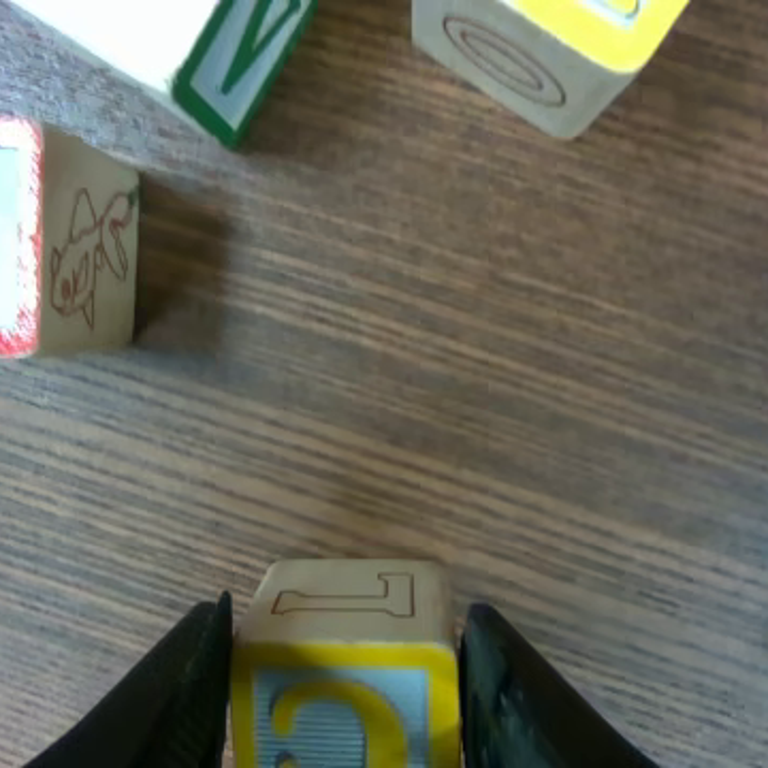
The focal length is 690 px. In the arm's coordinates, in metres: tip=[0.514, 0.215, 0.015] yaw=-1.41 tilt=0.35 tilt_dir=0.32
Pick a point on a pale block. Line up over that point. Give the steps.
Pale block: at (344, 643)
Spot straight below the gripper: (344, 635)
Offset right in the picture ≈ 0.000 m
Offset up in the picture ≈ 0.003 m
Picture right, in the arm's axes = (cos(yaw), sin(yaw)) = (cos(-1.41), sin(-1.41)) = (0.160, -0.987)
Picture up, in the arm's axes = (-sin(yaw), cos(yaw)) = (0.987, 0.160)
Move = offset right × picture right + offset up × picture up = 0.000 × (0.160, -0.987) + 0.003 × (0.987, 0.160) = (0.003, 0.000) m
Goal = tip + move = (0.514, 0.215) + (0.003, 0.000) = (0.517, 0.215) m
Distance to move = √(0.003² + 0.000²) = 0.003 m
Lined up before moving (within 0.02 m)? 0.003 < 0.02, so yes
